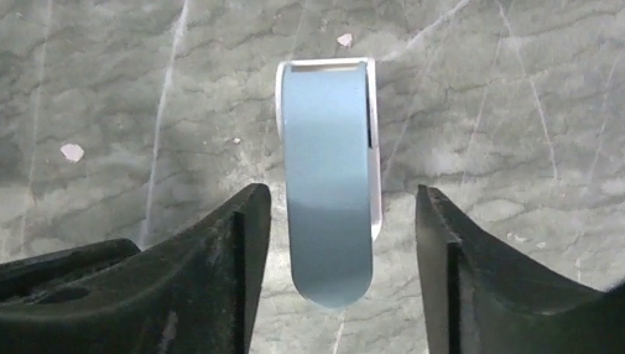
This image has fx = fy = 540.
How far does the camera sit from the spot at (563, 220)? About 0.175 m
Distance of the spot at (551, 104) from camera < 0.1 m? No
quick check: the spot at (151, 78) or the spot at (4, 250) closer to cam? The spot at (151, 78)
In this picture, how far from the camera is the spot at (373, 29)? About 0.158 m
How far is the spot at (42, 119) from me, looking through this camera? About 0.181 m
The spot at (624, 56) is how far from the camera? About 0.152 m
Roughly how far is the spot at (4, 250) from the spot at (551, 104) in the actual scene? About 0.194 m
